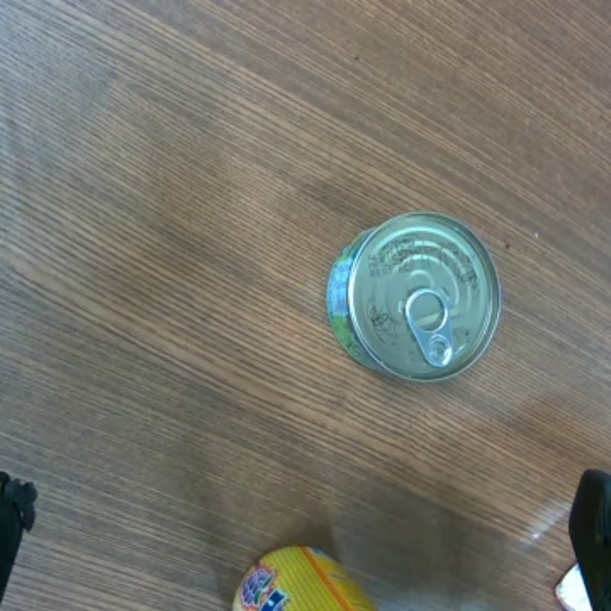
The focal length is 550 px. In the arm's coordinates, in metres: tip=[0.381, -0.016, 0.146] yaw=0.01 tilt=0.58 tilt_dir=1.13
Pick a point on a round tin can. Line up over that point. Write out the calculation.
Round tin can: at (411, 282)
Spot straight below the gripper: (198, 400)
Error right in the picture ≈ 0.090 m
Error up in the picture ≈ 0.053 m
Picture right, in the arm's axes = (cos(yaw), sin(yaw)) = (cos(0.01), sin(0.01)) = (1.000, 0.010)
Picture up, in the arm's axes = (-sin(yaw), cos(yaw)) = (-0.010, 1.000)
Move = error right × picture right + error up × picture up = 0.090 × (1.000, 0.010) + 0.053 × (-0.010, 1.000) = (0.089, 0.054) m
Goal = tip + move = (0.381, -0.016) + (0.089, 0.054) = (0.470, 0.038) m
Distance to move = √(0.089² + 0.054²) = 0.104 m
Lined up already (within 0.02 m)? 0.104 ≥ 0.02, so no
